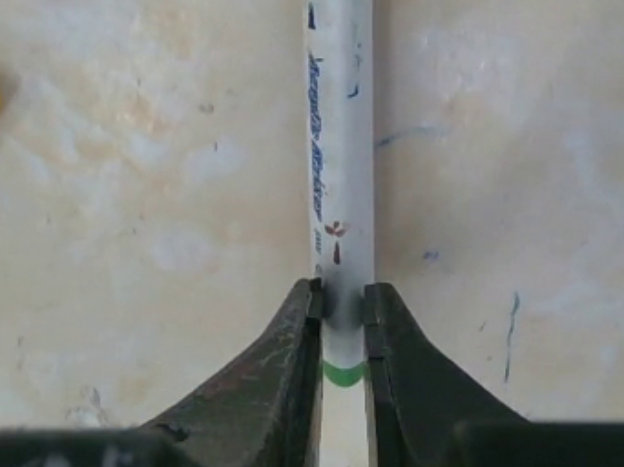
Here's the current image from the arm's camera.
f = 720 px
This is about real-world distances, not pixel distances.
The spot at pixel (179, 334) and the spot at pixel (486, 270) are 7.1 cm apart.
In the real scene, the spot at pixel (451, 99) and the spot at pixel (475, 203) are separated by 2.4 cm, point to point.
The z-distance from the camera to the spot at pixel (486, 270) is 15.8 cm.
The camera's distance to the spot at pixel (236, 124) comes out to 14.4 cm.
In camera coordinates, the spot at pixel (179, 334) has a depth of 16.6 cm.
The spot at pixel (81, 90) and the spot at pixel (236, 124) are 3.1 cm apart.
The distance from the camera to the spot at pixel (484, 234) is 15.4 cm.
